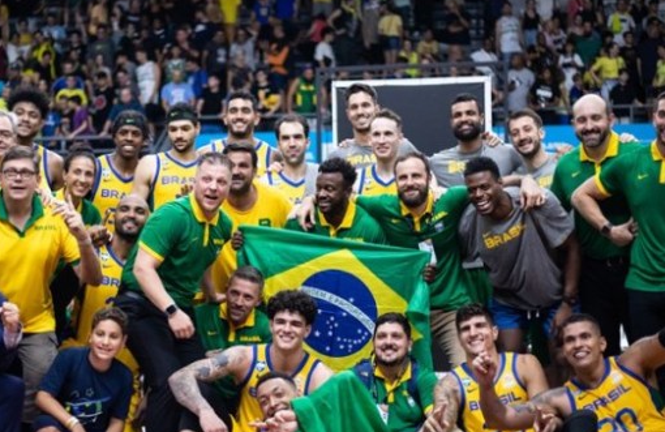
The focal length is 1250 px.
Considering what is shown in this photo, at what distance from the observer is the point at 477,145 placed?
800cm

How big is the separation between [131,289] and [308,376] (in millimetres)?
1288

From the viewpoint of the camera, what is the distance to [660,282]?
6976 mm

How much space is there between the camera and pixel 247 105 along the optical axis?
8433mm

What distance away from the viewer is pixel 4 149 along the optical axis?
24.6 feet

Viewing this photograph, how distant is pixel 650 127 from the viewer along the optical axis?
1551 cm

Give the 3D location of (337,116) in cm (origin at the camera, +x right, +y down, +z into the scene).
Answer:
(5, -105, 1330)

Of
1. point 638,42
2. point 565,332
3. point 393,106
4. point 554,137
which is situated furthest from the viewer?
point 638,42

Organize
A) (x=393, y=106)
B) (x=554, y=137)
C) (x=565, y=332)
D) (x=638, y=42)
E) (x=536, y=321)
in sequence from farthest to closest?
(x=638, y=42), (x=554, y=137), (x=393, y=106), (x=536, y=321), (x=565, y=332)

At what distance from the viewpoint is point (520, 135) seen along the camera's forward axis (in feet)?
25.3

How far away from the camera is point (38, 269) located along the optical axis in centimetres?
691

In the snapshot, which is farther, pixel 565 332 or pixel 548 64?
pixel 548 64

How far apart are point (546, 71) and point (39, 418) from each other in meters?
12.4

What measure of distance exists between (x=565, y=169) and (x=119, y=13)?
607 inches

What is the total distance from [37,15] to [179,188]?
637 inches

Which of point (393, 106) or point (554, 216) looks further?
point (393, 106)

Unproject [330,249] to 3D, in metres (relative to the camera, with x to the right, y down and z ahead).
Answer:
(-0.01, 0.20, 7.52)

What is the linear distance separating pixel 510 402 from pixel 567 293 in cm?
110

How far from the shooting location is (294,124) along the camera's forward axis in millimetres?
8277

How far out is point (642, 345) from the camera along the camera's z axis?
630 centimetres

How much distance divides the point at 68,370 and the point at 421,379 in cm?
195

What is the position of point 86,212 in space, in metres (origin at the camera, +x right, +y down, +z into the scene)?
(-1.54, -0.02, 7.77)
